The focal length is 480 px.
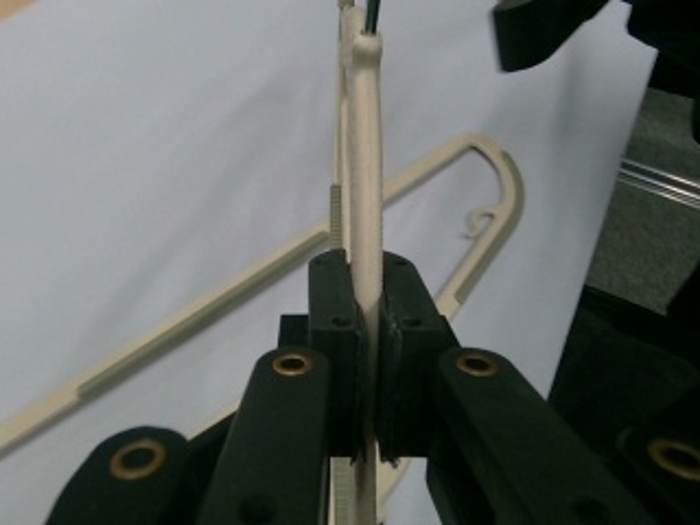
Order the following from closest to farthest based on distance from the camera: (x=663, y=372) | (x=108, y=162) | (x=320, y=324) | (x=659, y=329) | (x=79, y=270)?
(x=320, y=324), (x=79, y=270), (x=108, y=162), (x=663, y=372), (x=659, y=329)

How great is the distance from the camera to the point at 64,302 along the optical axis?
242 millimetres

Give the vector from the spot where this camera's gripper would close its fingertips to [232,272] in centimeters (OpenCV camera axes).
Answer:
(-6.5, -0.2, 14.6)

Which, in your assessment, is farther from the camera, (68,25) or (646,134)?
(646,134)

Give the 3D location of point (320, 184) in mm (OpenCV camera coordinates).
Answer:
(-19, -49, 299)

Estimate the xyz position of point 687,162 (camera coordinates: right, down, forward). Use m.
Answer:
(0.832, -0.246, 1.242)

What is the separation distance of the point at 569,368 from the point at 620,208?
0.98 meters

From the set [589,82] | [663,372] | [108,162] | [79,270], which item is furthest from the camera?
[589,82]

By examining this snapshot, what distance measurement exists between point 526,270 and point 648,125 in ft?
4.27

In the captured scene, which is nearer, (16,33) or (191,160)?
(191,160)

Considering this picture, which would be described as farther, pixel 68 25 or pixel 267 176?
pixel 68 25

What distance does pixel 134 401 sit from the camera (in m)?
0.22

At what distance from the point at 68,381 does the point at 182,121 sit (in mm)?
192

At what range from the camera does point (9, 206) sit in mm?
275

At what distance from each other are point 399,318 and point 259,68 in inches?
13.12

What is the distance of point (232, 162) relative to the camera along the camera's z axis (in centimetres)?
30.5

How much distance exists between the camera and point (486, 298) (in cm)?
26.1

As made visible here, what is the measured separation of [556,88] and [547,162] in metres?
0.08

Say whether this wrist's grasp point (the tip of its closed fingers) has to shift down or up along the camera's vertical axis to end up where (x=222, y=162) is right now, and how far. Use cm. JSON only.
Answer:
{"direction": "up", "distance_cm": 7.3}

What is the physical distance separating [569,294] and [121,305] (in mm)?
240

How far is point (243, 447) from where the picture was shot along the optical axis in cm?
5.4

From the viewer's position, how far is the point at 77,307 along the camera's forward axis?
24.1 centimetres

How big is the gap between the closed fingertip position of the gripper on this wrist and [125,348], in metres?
0.16

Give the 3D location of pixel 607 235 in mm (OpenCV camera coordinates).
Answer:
(576, -62, 1118)

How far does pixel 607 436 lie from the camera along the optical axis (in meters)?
0.31

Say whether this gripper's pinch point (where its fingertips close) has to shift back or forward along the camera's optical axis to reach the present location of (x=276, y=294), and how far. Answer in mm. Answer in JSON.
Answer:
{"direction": "forward", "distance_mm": 140}

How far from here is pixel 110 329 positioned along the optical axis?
23.5cm
